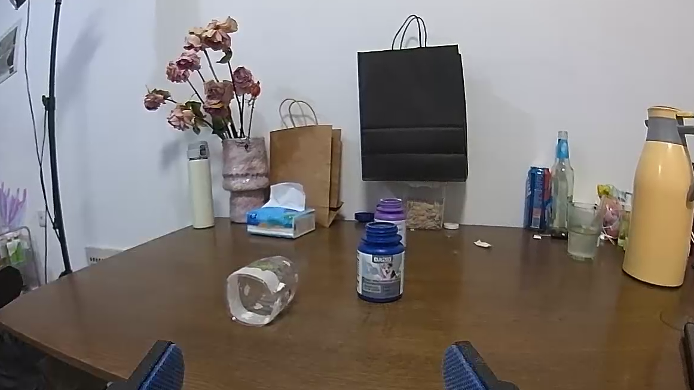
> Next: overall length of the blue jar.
10.5cm
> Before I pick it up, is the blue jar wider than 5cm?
Yes
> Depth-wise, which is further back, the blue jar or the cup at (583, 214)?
The cup
